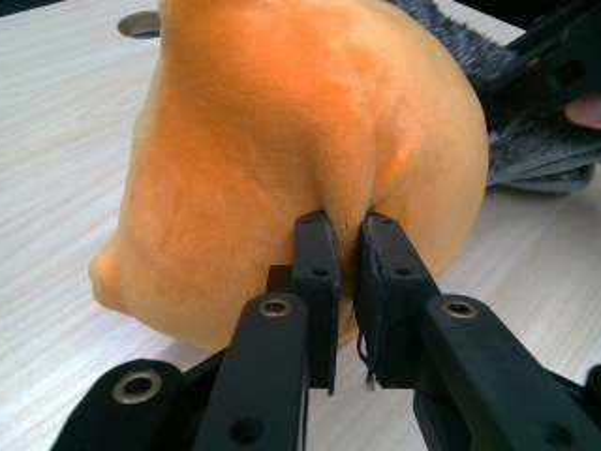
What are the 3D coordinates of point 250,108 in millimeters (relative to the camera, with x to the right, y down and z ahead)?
(-11, -27, 93)

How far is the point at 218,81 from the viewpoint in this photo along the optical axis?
9.4 centimetres

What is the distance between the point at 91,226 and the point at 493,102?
7.89 inches

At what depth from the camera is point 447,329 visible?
6.5 centimetres

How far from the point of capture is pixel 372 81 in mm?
99

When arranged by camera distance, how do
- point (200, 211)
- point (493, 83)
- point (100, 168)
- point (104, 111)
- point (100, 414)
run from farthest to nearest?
point (104, 111) → point (100, 168) → point (493, 83) → point (200, 211) → point (100, 414)

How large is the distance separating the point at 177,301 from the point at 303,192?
0.042m

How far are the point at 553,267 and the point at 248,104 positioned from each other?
17.9 cm

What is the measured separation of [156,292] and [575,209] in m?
0.227

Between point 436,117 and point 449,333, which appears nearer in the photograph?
point 449,333

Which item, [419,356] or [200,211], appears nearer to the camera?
[419,356]

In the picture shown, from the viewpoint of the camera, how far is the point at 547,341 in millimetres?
174

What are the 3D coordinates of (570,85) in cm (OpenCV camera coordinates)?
(10.1, -5.3, 15.0)

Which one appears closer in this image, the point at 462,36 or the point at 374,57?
the point at 374,57

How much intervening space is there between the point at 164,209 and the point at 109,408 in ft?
0.181

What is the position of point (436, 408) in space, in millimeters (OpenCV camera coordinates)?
(24, 33, 72)

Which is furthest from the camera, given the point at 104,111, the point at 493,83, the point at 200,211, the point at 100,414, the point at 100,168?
the point at 104,111

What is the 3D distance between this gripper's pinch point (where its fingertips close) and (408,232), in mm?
19

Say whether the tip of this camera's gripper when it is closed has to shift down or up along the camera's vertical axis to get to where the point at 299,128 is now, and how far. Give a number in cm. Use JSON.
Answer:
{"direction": "up", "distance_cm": 2.8}

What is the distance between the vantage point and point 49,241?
199 mm

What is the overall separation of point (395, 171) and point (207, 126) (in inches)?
1.84

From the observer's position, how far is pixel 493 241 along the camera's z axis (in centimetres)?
20.8

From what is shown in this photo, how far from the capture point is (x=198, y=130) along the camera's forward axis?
98 mm

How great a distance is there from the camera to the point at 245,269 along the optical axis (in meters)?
0.100

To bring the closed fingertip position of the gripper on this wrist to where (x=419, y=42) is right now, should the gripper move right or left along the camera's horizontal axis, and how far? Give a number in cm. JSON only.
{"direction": "right", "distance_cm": 2.1}

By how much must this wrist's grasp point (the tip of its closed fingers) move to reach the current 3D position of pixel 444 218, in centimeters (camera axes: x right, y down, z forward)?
(3.1, -0.8, 0.8)

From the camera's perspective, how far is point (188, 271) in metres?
0.101
